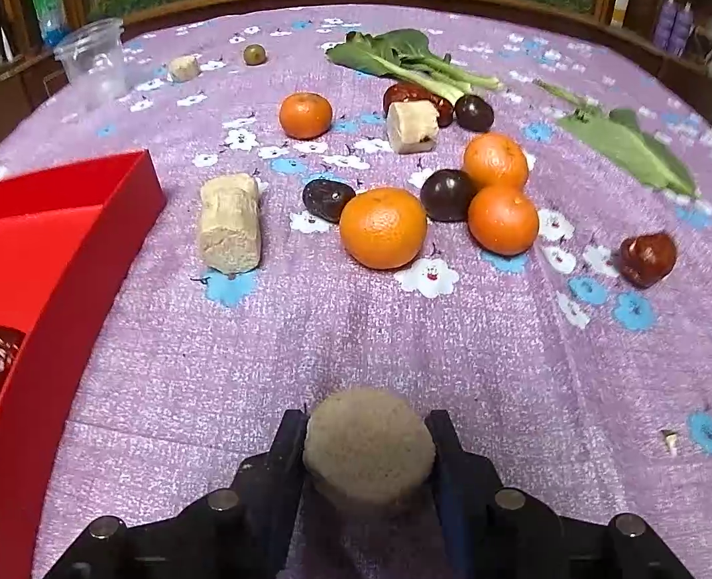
(1) Distance from the surface at (x=396, y=507) to the surface at (x=272, y=333)? (Unit: m)
Solution: I get 0.083 m.
(2) What's the distance from my viewpoint to the surface at (x=76, y=312)? (Unit: m)
Solution: About 0.134 m from the camera.
(3) what depth is the surface at (x=272, y=333) at
(Unit: m)
Solution: The depth is 0.152 m.
(4) Is the surface at (x=551, y=203) more than 0.5 m from where the picture was taken? Answer yes or no.
Solution: No
(5) From where the camera is, is the surface at (x=399, y=344) the more distant one compared to the surface at (x=412, y=573)? Answer yes or no.
Solution: Yes
(6) The surface at (x=579, y=315) and the surface at (x=396, y=507): which of them is farther from the lens?
Solution: It would be the surface at (x=579, y=315).
